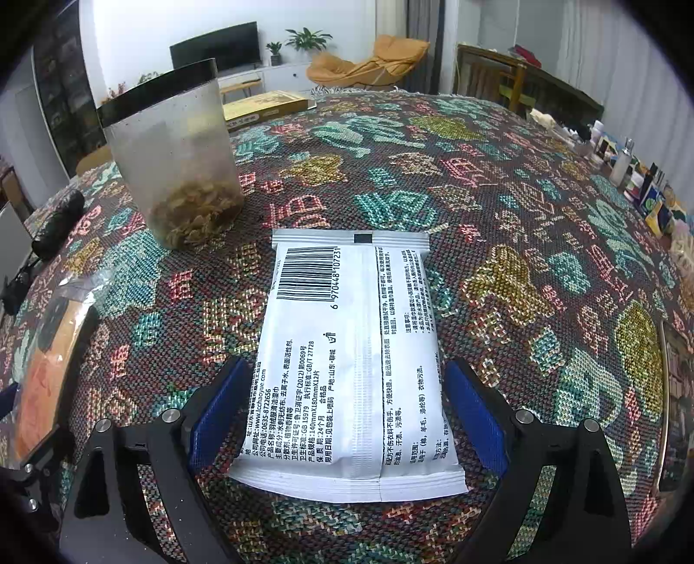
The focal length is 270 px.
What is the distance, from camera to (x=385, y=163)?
230mm

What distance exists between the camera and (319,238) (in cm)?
13.4

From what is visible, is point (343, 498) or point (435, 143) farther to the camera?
point (435, 143)

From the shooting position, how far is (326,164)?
0.744ft

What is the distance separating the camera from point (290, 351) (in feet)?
0.324

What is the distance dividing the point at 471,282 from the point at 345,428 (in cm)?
10.8

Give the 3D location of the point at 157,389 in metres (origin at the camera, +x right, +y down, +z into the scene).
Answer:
(-0.096, 0.053, 0.108)

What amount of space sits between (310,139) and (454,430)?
0.294m

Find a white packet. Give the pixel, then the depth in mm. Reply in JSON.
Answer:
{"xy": [348, 361], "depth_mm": 96}

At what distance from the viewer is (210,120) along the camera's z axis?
127 millimetres

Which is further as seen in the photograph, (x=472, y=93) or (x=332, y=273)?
(x=472, y=93)

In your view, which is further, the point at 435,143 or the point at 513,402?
the point at 435,143

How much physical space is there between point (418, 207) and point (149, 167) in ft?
0.604

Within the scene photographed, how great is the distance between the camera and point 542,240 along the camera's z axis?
171mm

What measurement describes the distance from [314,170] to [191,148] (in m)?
0.117

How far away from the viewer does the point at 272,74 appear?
6.147ft

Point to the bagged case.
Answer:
(42,373)

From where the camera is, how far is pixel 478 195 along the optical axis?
20.0cm

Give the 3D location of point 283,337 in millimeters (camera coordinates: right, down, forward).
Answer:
(-23, 19, 102)
